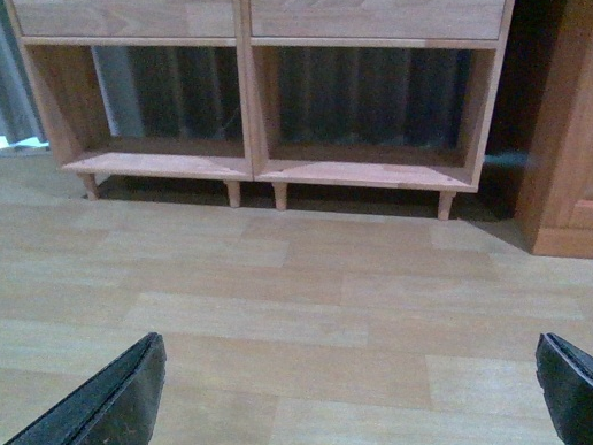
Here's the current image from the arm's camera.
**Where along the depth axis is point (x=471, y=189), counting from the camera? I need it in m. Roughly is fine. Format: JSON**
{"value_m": 1.16}

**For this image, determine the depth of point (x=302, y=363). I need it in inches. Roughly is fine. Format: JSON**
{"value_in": 31}

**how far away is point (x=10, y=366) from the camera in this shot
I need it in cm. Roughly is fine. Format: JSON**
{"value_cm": 78}

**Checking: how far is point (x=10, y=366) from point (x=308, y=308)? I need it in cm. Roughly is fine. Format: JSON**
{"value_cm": 54}

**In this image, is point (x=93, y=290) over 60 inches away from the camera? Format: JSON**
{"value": false}

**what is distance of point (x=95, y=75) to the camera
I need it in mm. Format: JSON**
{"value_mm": 1456}

